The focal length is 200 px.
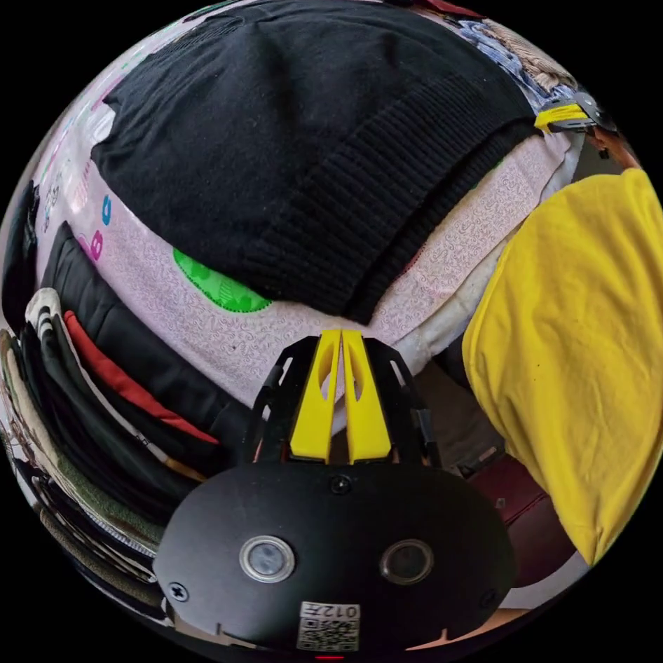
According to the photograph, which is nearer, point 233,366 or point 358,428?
point 358,428

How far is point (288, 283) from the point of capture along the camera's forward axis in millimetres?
155

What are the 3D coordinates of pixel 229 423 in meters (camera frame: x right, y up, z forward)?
(-0.128, -0.114, 0.212)

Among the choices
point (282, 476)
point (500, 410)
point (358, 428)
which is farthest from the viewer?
point (500, 410)

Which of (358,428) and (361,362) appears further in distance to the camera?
(361,362)

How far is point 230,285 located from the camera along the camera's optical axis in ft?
0.54

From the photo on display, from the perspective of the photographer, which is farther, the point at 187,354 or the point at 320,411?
the point at 187,354

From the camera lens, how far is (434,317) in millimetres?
181

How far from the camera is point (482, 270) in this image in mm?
163

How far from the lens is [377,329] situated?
188 millimetres

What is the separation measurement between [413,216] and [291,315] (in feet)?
0.47

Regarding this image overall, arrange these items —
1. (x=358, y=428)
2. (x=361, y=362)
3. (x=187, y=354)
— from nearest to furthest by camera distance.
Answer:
(x=358, y=428)
(x=361, y=362)
(x=187, y=354)

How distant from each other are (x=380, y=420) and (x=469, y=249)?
0.18 m

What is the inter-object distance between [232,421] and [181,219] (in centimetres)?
23.1

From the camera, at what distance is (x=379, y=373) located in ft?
0.30

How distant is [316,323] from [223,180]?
0.514 feet

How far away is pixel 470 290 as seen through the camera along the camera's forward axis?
169 millimetres

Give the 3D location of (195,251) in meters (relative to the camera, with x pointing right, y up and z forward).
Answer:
(-0.125, 0.073, 0.147)

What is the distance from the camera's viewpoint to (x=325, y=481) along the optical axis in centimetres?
4.6

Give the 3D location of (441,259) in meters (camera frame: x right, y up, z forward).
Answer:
(0.102, 0.067, 0.160)

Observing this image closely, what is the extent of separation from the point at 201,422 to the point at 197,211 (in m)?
0.23

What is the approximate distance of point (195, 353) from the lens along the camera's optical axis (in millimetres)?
191

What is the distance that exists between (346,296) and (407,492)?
14.4 cm
